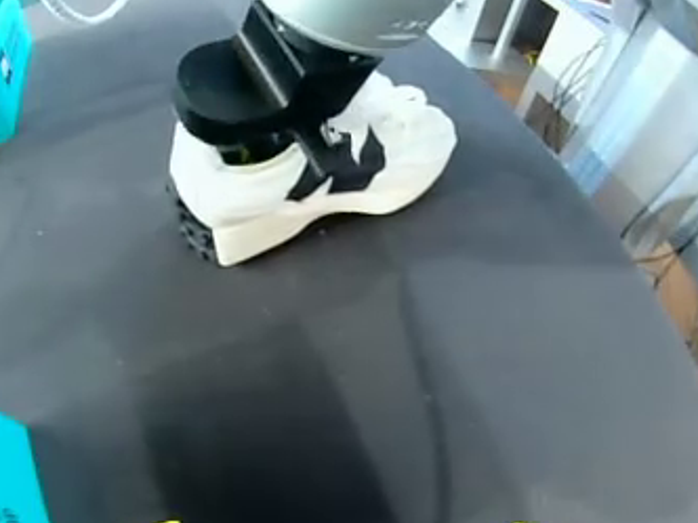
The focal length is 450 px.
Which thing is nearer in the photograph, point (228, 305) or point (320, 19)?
point (320, 19)

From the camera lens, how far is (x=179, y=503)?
0.867 ft

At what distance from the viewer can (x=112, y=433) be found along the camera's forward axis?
11.23 inches

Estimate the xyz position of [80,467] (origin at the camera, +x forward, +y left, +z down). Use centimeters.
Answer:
(26.6, 20.6, 14.4)

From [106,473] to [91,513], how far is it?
0.111ft

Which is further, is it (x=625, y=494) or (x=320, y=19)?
(x=625, y=494)

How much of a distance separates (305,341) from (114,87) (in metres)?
0.464

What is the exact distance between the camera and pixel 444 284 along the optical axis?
394 mm

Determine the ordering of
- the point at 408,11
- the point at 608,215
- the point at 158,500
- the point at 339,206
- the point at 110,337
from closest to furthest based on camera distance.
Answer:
the point at 408,11 < the point at 158,500 < the point at 110,337 < the point at 339,206 < the point at 608,215

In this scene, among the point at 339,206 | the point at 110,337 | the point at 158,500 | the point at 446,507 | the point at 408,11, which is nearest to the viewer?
the point at 408,11

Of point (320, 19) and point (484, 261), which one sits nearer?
point (320, 19)

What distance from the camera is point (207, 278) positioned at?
0.370 meters

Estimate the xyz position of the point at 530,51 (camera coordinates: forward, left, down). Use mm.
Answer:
(2143, -977, -1223)

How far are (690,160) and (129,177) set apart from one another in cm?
85.9

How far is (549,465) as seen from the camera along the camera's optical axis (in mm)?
311

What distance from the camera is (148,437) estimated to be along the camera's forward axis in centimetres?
28.8

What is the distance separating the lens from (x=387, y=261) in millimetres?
401

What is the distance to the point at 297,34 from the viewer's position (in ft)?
0.718

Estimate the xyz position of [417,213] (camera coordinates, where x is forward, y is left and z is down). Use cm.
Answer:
(43.8, -6.7, -4.9)

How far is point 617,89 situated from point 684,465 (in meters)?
0.648

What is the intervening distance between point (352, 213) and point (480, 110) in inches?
10.77

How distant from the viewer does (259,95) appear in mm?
249

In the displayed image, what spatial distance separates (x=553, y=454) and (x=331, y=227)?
0.282 metres
